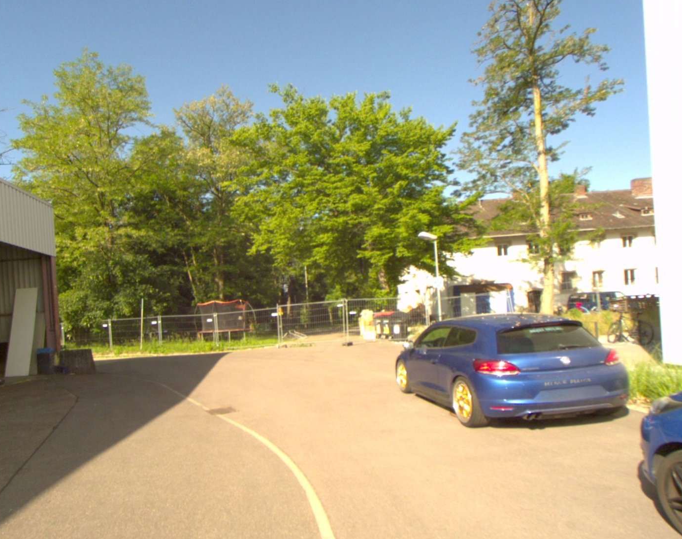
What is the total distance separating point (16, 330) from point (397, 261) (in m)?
24.3

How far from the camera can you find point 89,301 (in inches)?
945

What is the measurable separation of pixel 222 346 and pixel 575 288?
1365 inches

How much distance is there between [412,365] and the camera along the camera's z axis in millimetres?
7586

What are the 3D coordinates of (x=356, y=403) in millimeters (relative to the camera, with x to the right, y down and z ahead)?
(240, 2306, 7623)

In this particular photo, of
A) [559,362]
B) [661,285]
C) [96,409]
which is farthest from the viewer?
[661,285]

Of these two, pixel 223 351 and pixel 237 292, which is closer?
pixel 223 351

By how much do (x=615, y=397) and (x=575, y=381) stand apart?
59 cm

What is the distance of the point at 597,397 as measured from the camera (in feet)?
17.0

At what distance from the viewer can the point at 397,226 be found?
23836mm

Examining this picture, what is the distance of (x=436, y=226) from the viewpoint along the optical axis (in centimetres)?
2413

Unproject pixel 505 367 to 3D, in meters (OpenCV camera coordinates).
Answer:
(1.78, 1.12, 5.29)

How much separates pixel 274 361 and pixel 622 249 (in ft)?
134

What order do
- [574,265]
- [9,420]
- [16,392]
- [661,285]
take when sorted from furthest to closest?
[574,265] → [16,392] → [661,285] → [9,420]

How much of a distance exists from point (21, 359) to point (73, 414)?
24.1ft

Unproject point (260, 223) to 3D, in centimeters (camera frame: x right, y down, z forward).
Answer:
(-510, -279, 2764)

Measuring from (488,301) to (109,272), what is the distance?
23.8 meters

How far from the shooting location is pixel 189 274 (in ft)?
133

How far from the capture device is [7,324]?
13249 mm

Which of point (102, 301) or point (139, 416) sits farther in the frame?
point (102, 301)

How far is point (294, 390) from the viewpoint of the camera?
30.6ft

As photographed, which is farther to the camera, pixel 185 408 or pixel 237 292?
pixel 237 292

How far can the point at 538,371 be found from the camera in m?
5.23
